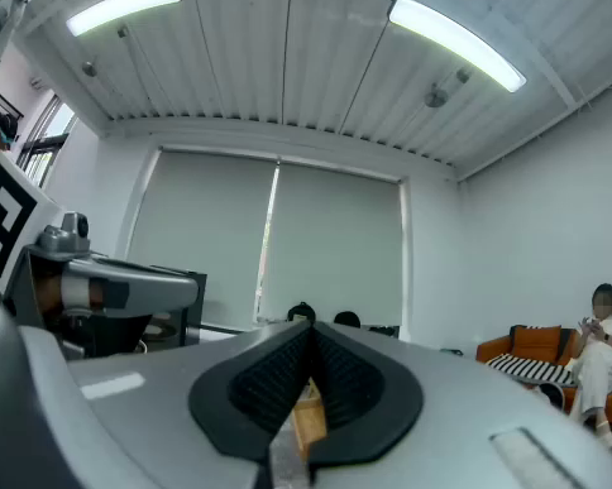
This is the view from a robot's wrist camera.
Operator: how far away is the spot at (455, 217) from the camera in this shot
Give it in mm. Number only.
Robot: 2396
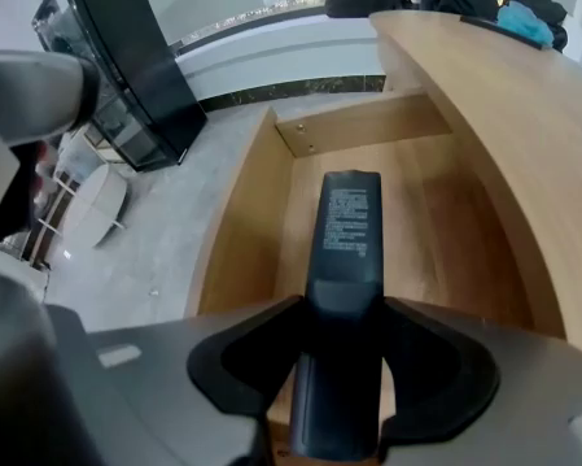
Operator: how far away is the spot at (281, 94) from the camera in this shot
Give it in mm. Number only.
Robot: 973
